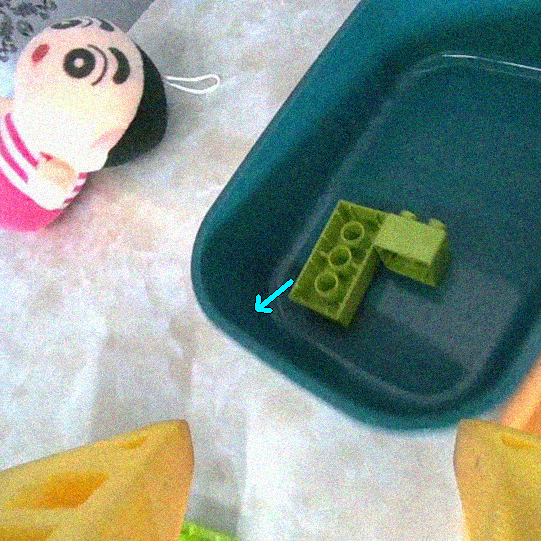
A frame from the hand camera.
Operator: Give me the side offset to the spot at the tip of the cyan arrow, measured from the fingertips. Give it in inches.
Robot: Left by 1.4 inches.
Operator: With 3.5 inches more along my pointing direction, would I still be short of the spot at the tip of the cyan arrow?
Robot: Yes.
